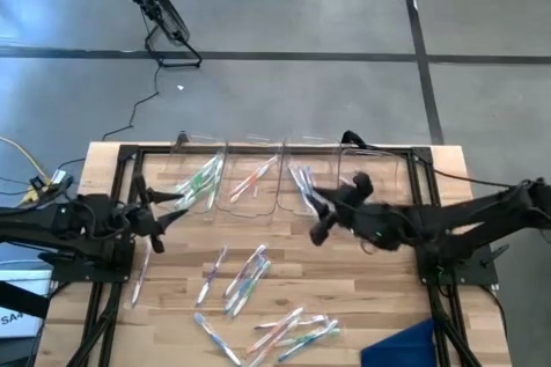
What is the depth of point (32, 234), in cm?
86.7
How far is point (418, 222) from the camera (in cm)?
70.1
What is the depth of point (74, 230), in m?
0.725
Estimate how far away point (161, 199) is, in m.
0.808
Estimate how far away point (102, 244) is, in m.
0.915
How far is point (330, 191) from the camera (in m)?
0.809
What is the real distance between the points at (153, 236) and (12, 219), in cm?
28.4
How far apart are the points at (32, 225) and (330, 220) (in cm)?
61.4
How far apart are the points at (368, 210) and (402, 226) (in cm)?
8.2
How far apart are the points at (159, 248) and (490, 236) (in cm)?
72.8
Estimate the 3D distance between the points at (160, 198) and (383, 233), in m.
0.469
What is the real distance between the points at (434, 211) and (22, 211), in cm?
83.3
